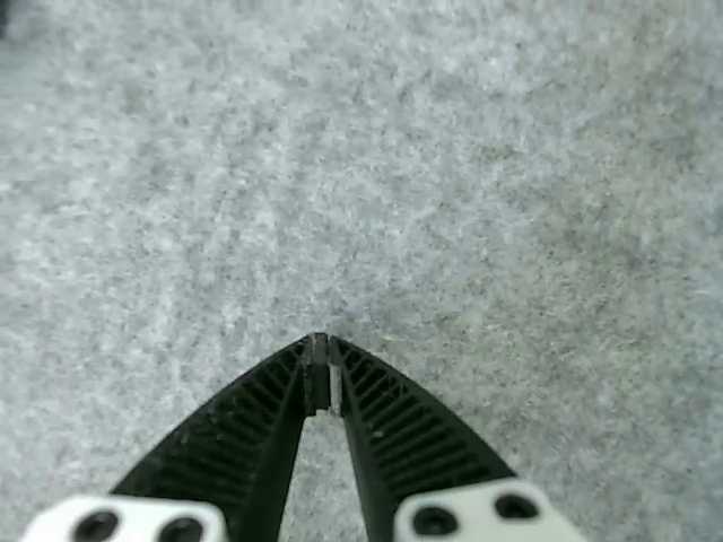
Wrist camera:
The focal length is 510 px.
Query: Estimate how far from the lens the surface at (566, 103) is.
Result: 5.0 inches
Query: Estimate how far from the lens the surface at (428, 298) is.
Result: 5.1 inches
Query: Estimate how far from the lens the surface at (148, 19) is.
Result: 4.9 inches
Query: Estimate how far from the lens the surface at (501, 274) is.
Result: 5.1 inches
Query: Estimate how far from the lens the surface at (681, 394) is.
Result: 5.3 inches
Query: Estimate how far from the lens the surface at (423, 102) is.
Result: 5.0 inches
